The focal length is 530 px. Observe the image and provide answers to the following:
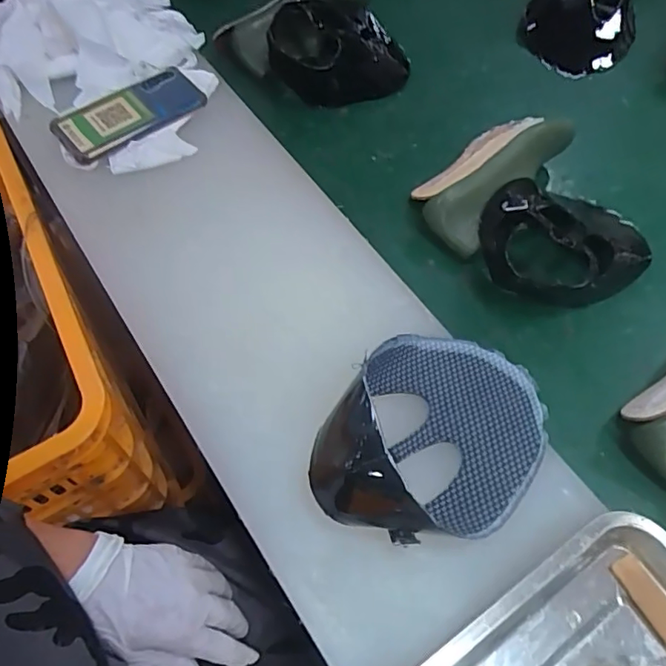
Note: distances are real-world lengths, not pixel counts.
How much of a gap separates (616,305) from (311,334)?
1.119 ft

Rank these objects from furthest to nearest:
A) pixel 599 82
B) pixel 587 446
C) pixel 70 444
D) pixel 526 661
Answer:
pixel 599 82, pixel 587 446, pixel 70 444, pixel 526 661

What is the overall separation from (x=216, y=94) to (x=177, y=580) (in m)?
0.536

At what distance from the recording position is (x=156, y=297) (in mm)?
518

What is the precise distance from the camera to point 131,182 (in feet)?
1.882

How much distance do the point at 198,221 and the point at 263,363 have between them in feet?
0.574

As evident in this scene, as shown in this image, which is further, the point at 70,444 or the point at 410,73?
the point at 410,73

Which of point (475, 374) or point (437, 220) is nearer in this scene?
point (475, 374)

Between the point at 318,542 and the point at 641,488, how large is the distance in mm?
306

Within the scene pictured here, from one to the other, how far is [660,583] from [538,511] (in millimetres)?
100

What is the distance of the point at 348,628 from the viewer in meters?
0.386

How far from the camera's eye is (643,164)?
683 millimetres

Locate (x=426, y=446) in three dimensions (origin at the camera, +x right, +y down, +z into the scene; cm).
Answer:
(7.8, 9.6, 45.0)

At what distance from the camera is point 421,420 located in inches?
18.07

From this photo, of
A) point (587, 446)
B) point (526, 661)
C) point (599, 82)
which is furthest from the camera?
point (599, 82)

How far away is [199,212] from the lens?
22.09 inches

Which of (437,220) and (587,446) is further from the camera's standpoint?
(437,220)

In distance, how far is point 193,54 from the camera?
68.5cm

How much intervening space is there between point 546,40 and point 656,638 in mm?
791

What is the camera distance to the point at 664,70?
0.773 m

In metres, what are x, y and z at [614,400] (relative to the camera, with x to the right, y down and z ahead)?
(0.280, 0.067, 0.530)

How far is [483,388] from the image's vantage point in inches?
18.73

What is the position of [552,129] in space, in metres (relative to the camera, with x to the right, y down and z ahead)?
(0.251, -0.233, 0.611)
